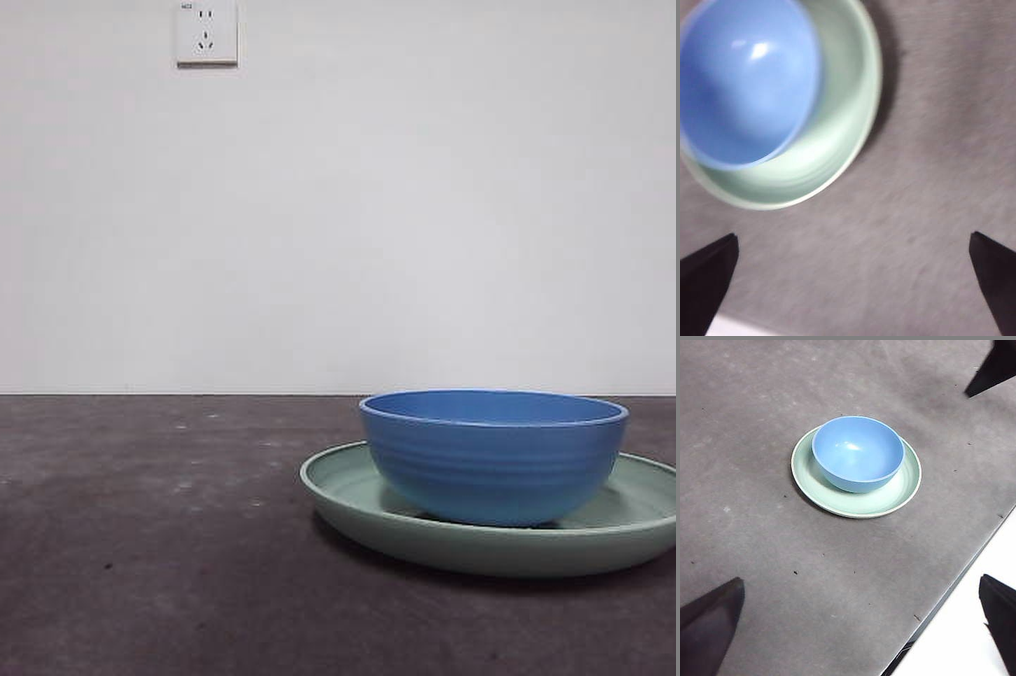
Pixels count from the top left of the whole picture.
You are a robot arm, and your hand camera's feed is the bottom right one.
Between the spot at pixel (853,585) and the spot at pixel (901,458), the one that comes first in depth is the spot at pixel (853,585).
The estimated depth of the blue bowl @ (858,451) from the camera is twenty-one inches.
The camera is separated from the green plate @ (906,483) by twenty inches.
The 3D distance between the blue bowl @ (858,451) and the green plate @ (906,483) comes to four inches.
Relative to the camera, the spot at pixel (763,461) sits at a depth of twenty inches.
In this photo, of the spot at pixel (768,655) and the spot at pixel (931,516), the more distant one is the spot at pixel (931,516).
